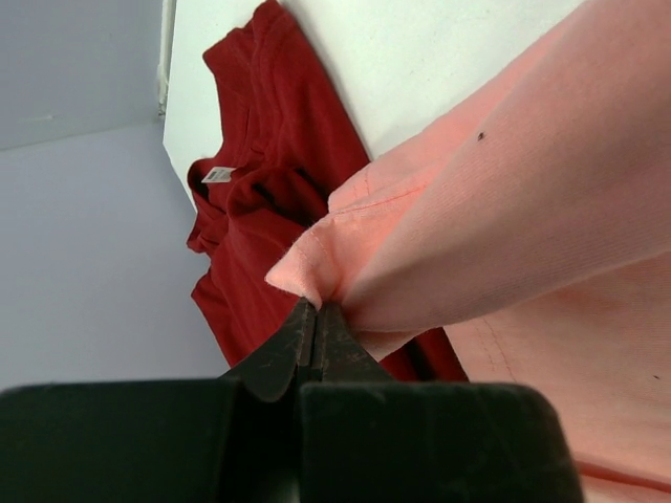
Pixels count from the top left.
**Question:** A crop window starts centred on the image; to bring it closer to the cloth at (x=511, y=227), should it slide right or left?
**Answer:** right

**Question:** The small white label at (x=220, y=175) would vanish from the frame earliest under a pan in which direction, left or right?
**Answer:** right

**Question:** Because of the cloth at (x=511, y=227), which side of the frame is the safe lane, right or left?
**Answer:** left

